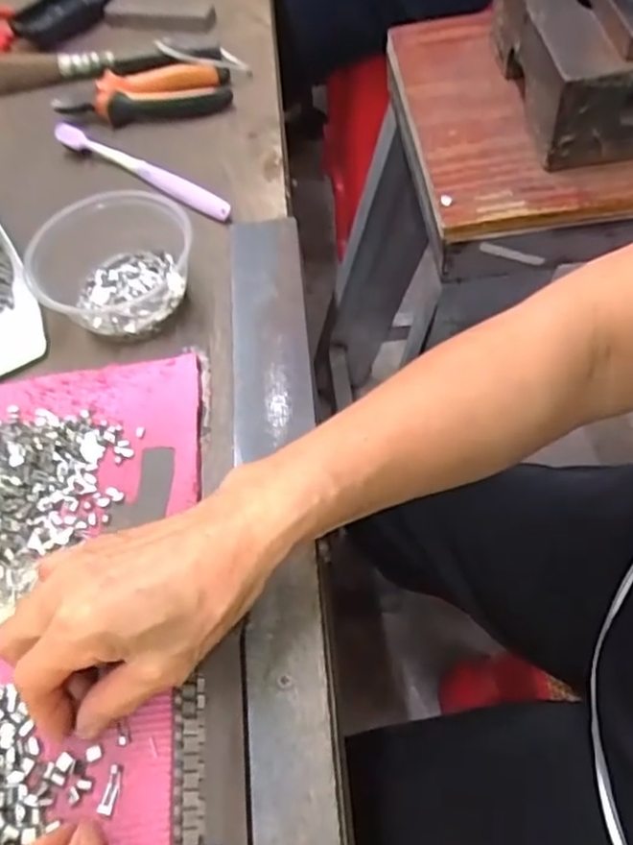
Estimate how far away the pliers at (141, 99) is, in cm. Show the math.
Edges: (52, 107), (230, 86)
Physical span parallel to the image plane ≈ 15.5 cm
Span in pixels = √((230 − 52)² + (107 − 86)²) = 179 px
Focal length ≈ 670 px
Depth = focal length × physical span ÷ span in pixels = 670 × 15.5 ÷ 179 = 58.0 cm
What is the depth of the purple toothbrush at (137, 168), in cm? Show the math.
Edges: (54, 127), (230, 215)
Physical span parallel to the image plane ≈ 15.6 cm
Span in pixels = √((230 − 54)² + (215 − 127)²) = 197 px
Depth = focal length × physical span ÷ span in pixels = 670 × 15.6 ÷ 197 = 53.1 cm
